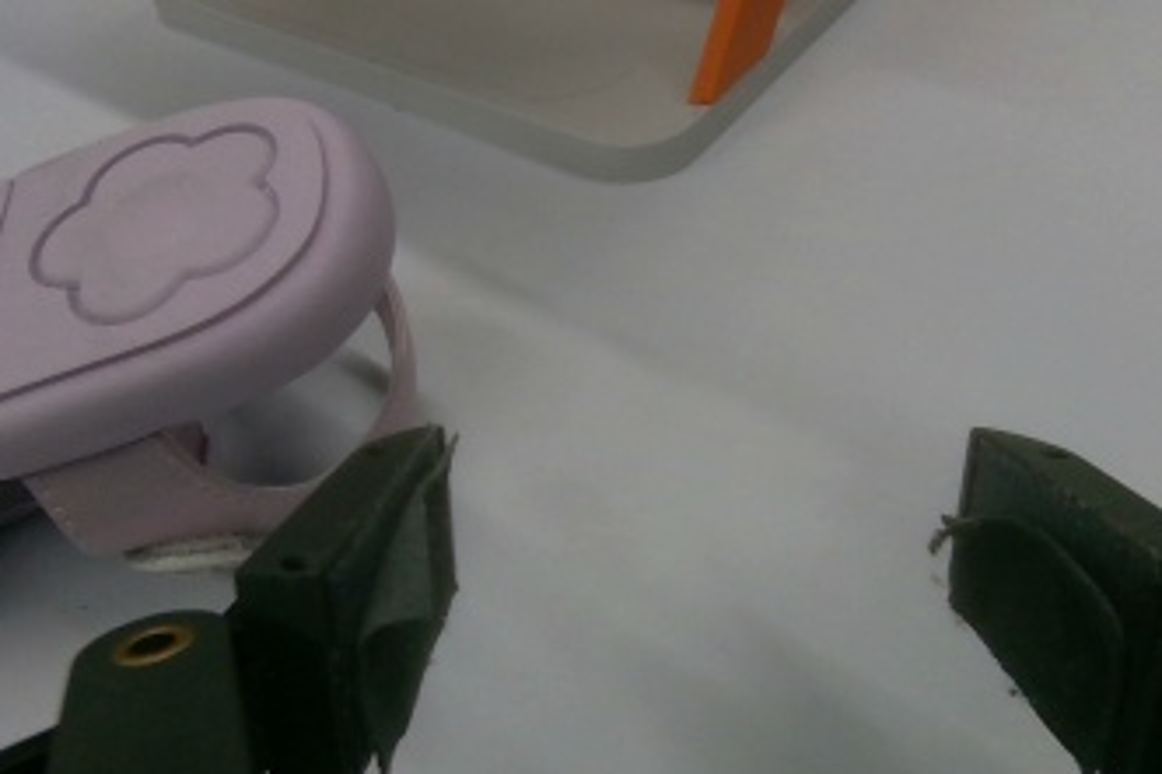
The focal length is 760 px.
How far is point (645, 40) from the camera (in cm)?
25.5
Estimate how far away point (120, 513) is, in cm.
11.9
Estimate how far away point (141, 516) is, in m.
0.121
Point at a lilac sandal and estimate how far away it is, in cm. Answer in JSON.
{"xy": [152, 274], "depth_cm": 10.6}
